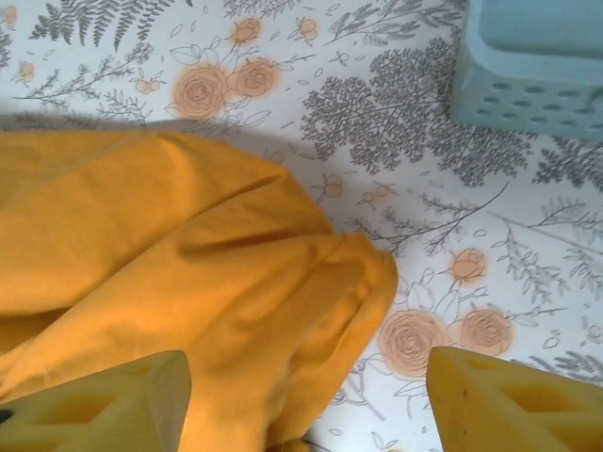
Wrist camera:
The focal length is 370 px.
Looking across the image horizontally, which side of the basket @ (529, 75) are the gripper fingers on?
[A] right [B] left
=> B
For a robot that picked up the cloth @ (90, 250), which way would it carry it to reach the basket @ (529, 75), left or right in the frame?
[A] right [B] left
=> A
